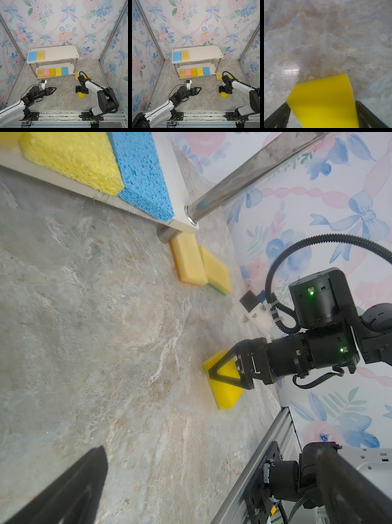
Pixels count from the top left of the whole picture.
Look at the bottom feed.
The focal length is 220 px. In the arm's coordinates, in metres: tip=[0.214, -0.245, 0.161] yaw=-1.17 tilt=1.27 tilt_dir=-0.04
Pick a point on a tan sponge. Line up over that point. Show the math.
Tan sponge: at (189, 263)
Spot straight below the gripper: (46, 474)
Gap right in the image ≈ 0.114 m
Gap up in the image ≈ 0.312 m
Image right, in the arm's axes = (cos(yaw), sin(yaw)) = (cos(-1.17), sin(-1.17)) = (0.390, -0.921)
Image up, in the arm's axes = (-sin(yaw), cos(yaw)) = (0.921, 0.390)
Move = gap right · image right + gap up · image up = 0.114 · (0.390, -0.921) + 0.312 · (0.921, 0.390) = (0.332, 0.017) m
New position = tip + move = (0.214, -0.245) + (0.332, 0.017) = (0.546, -0.228) m
Length of the move = √(0.332² + 0.017²) = 0.332 m
Already lined up (within 0.02 m)? 0.332 ≥ 0.02, so no
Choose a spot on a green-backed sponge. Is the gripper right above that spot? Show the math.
Green-backed sponge: at (216, 269)
Spot straight below the gripper: (46, 474)
Gap right in the image ≈ 0.204 m
Gap up in the image ≈ 0.378 m
Image right, in the arm's axes = (cos(yaw), sin(yaw)) = (cos(-1.17), sin(-1.17)) = (0.390, -0.921)
Image up, in the arm's axes = (-sin(yaw), cos(yaw)) = (0.921, 0.390)
Move = gap right · image right + gap up · image up = 0.204 · (0.390, -0.921) + 0.378 · (0.921, 0.390) = (0.428, -0.040) m
New position = tip + move = (0.214, -0.245) + (0.428, -0.040) = (0.642, -0.285) m
Length of the move = √(0.428² + (-0.040)²) = 0.430 m
Lined up (within 0.02 m)? 0.430 ≥ 0.02, so no
